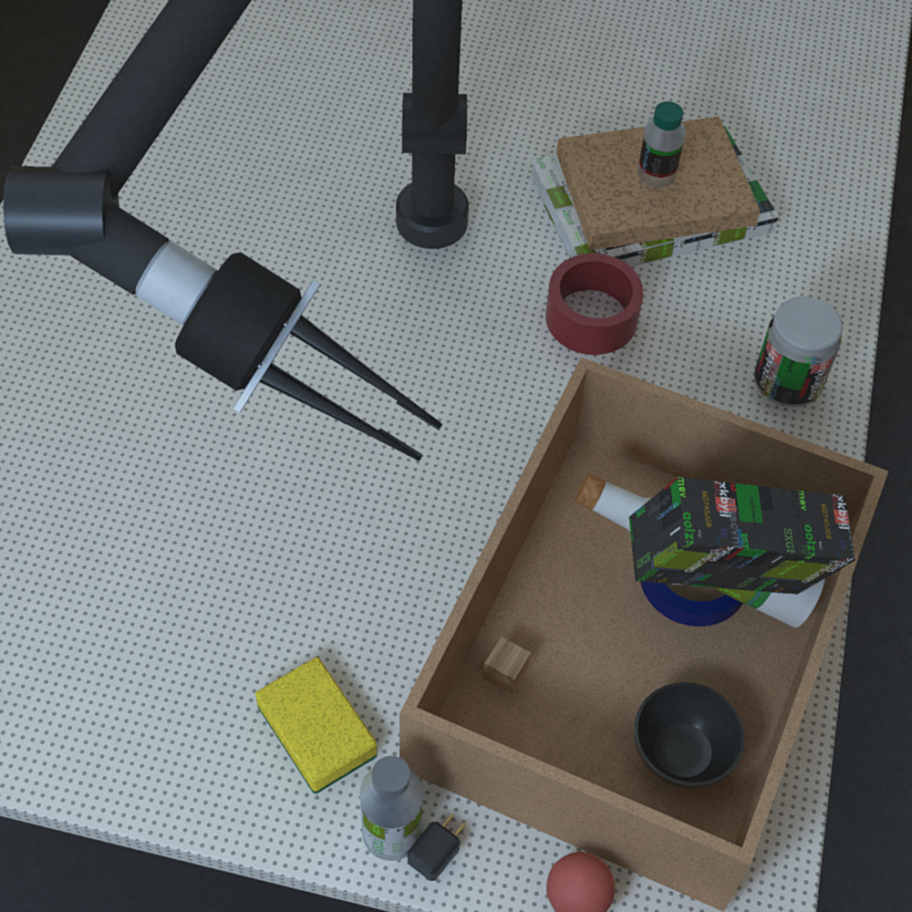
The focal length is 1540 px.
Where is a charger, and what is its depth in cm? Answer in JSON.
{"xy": [434, 850], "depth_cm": 128.3}
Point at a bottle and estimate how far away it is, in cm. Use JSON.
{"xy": [662, 146], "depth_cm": 161.8}
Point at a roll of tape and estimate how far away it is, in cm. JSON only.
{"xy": [598, 279], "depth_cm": 163.8}
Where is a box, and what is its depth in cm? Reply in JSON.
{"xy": [645, 208], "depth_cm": 165.2}
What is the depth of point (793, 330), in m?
1.504
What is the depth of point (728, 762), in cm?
133.6
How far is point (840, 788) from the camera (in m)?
2.001
